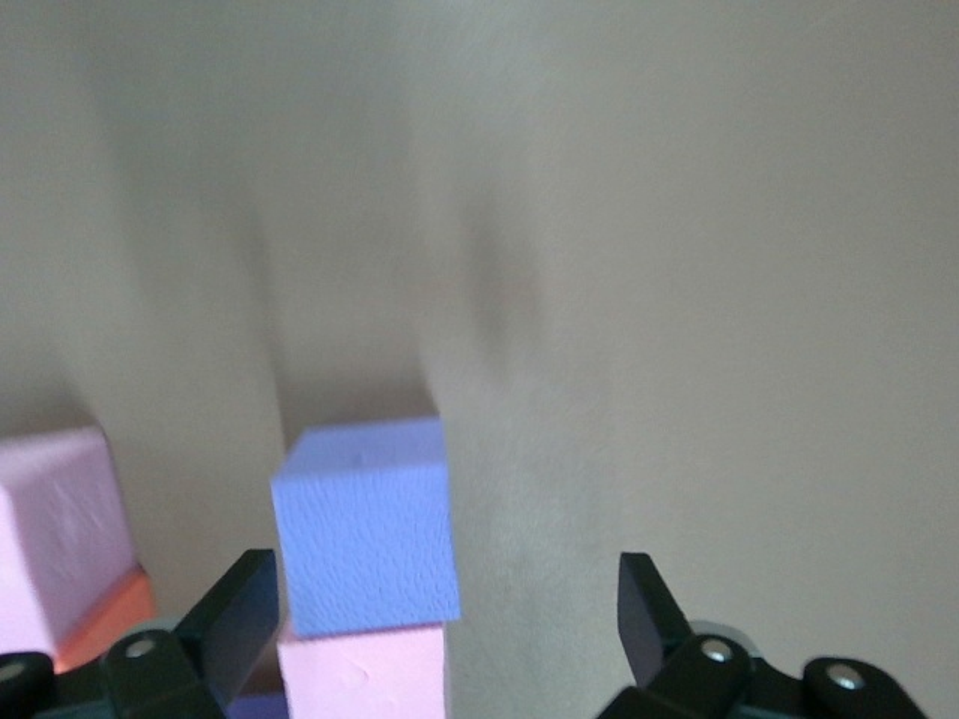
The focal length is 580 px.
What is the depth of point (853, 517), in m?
0.28
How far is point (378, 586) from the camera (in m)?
0.20
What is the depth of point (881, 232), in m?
0.26
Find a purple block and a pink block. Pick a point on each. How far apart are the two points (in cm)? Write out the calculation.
Purple block: pixel (361, 490), depth ≈ 19.2 cm
Pink block: pixel (65, 532), depth ≈ 21.5 cm
Gap across the image ≈ 11.8 cm
Depth gap = 21.5 - 19.2 = 2.3 cm
Total distance = sqrt(gap across the image^2 + depth gap^2) = sqrt(11.8^2 + 2.3^2) = 12.0 cm
